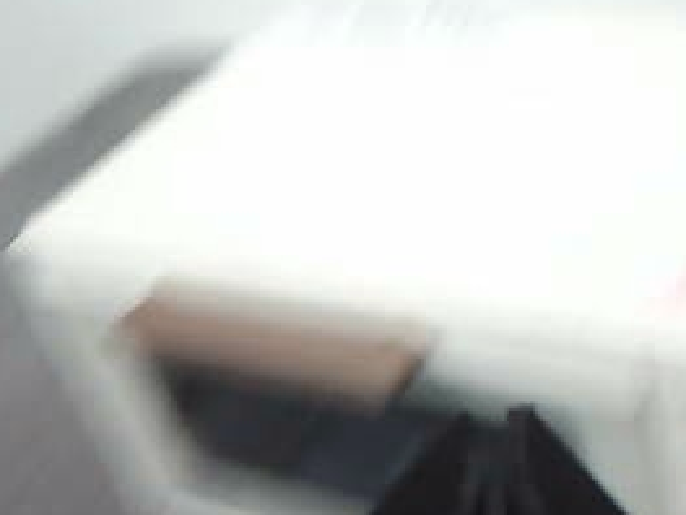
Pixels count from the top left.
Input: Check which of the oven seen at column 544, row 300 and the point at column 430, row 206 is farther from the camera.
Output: The point at column 430, row 206 is deeper.
